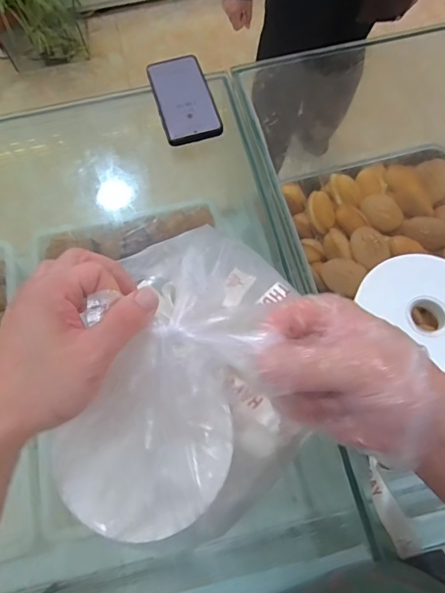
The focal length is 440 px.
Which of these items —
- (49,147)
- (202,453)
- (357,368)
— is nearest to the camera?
(357,368)

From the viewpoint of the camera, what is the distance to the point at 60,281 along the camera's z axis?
270mm

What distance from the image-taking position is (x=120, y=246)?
32.40 inches

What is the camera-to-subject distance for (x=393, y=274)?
495 millimetres

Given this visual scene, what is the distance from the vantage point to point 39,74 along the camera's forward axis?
2125 millimetres

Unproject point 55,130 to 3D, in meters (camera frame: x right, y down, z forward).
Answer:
(-0.901, -0.897, 2.402)

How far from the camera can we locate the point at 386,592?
1.034 ft

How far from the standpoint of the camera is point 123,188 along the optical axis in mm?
2684

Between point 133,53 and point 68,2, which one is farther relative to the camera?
point 133,53

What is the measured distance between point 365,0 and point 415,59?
3.673ft

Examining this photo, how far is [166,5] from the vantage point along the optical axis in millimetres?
2190

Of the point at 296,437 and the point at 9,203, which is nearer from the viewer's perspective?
the point at 296,437

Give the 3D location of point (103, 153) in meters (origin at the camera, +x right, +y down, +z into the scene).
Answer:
(-0.633, -0.756, 2.354)

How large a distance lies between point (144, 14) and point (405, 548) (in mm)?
2488

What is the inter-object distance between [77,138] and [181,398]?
2.329 m

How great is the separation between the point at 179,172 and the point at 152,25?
86.1 cm

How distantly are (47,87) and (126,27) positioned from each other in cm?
50.5

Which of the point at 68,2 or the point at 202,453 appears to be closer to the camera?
the point at 202,453

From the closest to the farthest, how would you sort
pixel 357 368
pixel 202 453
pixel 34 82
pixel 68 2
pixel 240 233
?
pixel 357 368
pixel 202 453
pixel 240 233
pixel 68 2
pixel 34 82

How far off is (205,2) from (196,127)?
6.548ft

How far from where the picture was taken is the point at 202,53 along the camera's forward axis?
7.534 feet

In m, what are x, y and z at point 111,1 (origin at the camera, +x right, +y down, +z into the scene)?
(-0.537, -1.424, 2.147)

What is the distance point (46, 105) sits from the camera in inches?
85.47
